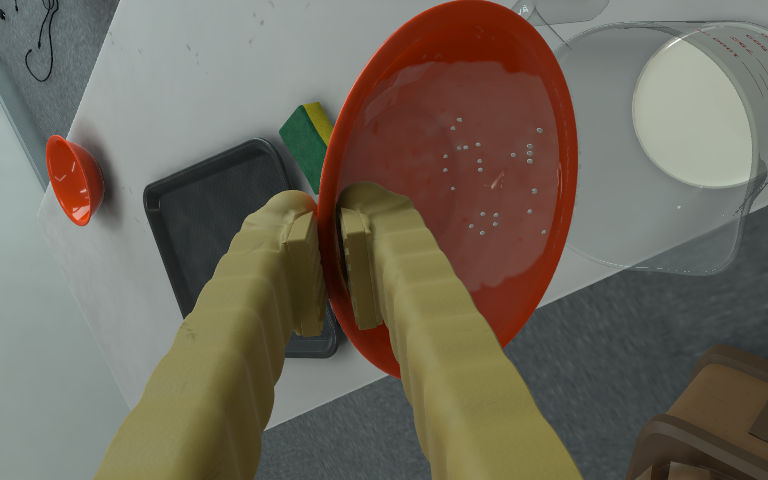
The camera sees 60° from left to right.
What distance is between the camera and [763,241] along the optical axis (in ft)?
3.700

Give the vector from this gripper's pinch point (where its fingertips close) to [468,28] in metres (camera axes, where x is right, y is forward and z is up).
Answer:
(0.050, 0.020, 0.083)

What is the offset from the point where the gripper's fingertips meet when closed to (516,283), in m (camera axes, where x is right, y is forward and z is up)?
(0.081, 0.080, -0.018)

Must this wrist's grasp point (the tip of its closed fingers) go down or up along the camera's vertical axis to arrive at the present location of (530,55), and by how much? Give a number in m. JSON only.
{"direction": "up", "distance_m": 0.080}

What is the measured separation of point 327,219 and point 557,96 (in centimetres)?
13.5

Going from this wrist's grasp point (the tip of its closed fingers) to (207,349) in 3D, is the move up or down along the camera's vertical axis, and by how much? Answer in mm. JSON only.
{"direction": "down", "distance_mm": 21}

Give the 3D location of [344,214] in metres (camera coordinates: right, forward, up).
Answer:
(-0.013, 0.212, 0.008)

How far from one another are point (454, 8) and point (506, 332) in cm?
14.4

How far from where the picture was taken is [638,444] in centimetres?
102.5

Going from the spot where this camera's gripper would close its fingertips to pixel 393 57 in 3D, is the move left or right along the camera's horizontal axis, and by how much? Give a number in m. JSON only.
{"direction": "right", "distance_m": 0.021}

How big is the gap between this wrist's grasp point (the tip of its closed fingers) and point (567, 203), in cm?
13.5

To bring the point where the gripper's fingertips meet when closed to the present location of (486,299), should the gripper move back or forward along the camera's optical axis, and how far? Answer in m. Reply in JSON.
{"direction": "forward", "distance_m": 0.077}

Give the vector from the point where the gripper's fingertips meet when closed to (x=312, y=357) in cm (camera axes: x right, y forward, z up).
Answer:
(-6.7, 55.2, -13.7)

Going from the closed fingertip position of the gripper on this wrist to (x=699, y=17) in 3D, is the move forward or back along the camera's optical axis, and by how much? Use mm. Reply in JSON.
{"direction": "forward", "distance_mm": 175}

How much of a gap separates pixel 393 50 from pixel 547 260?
13.9cm

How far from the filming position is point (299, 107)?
651mm

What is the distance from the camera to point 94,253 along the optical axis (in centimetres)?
121.4

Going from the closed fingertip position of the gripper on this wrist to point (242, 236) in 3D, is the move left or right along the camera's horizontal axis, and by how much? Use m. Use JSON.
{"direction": "left", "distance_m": 0.027}

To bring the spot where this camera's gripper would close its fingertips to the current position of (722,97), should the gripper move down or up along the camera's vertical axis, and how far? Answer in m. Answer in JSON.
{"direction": "up", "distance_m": 0.088}

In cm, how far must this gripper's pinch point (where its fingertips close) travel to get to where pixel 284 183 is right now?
49.9
